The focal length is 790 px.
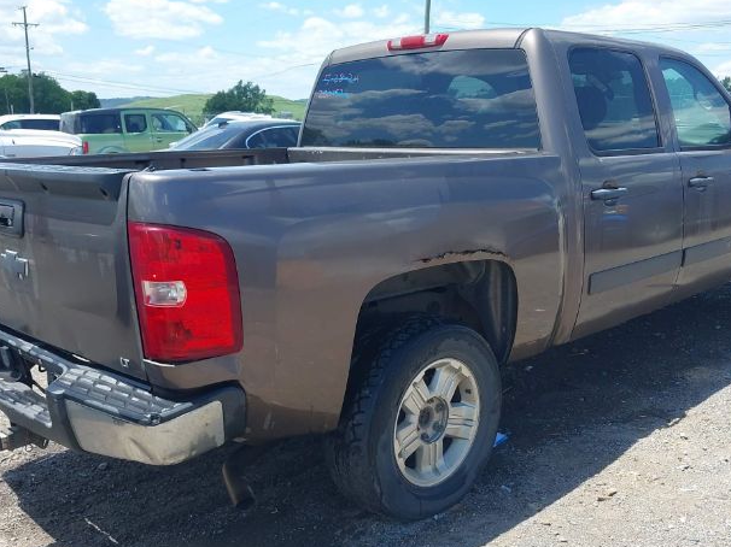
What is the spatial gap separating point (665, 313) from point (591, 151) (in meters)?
3.07

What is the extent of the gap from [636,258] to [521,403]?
3.61ft

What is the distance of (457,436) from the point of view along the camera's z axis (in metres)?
3.45

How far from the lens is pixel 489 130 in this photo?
3.98 meters

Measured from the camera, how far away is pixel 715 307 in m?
6.61

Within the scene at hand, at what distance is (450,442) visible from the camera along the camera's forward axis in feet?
11.5

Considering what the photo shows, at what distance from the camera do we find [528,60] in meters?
3.90

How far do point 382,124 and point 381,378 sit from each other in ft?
6.16

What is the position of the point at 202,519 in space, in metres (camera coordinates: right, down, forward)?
(-0.70, 1.07, 3.44)

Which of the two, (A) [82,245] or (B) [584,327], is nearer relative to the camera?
(A) [82,245]

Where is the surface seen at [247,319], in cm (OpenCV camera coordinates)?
(-38, 15, 263)

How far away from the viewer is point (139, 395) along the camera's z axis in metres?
2.66

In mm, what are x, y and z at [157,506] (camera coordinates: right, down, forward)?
(-930, 1045, 3572)

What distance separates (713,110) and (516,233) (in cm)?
249

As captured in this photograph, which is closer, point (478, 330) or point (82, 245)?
point (82, 245)

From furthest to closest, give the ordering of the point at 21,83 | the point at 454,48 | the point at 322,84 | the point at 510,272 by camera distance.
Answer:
1. the point at 21,83
2. the point at 322,84
3. the point at 454,48
4. the point at 510,272

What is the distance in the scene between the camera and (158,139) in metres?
18.8

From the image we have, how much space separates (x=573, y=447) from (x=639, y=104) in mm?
1945

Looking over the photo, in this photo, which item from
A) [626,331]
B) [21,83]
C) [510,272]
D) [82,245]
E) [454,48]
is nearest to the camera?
[82,245]

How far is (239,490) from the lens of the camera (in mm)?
3061

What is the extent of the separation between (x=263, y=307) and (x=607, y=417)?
99.2 inches

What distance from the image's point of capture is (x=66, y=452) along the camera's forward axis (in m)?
4.19
